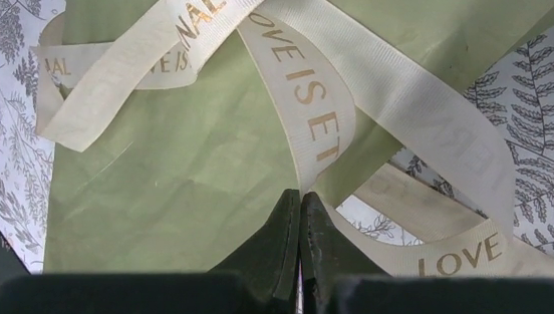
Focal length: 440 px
If I'm looking through this camera, how far away is the spot at pixel column 261, row 6?
1: 173 millimetres
2: 67 millimetres
3: 108 millimetres

1

The spot at pixel column 128, row 40 is how far from the spot at pixel column 414, row 312?
1: 197 millimetres
2: 369 millimetres

1

Depth estimate for the spot at pixel column 414, row 312, please.
1: 9 millimetres
2: 32 millimetres
3: 17 millimetres
4: 5 millimetres

2

